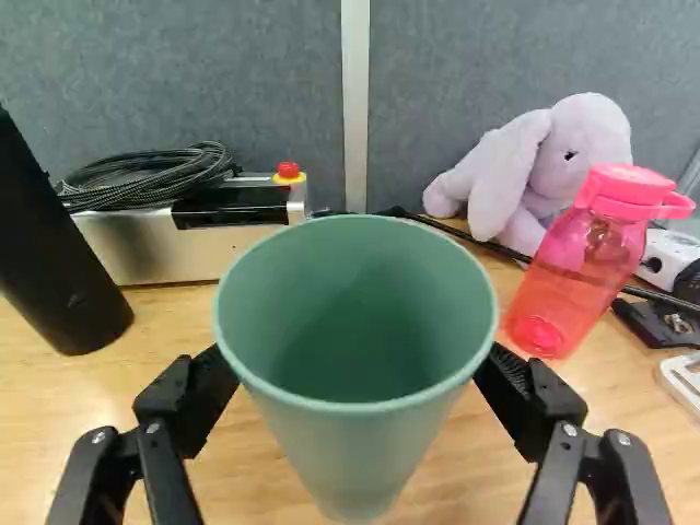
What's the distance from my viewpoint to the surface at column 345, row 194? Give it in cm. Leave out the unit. 53.5
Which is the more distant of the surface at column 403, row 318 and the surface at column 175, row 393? surface at column 403, row 318
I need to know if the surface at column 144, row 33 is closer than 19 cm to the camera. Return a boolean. false
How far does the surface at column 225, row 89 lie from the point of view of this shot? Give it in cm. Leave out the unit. 40.3
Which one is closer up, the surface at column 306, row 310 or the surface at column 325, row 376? surface at column 306, row 310
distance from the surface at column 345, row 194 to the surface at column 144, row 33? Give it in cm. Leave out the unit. 37.2
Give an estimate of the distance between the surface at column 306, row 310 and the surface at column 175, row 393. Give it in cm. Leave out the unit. 6.4
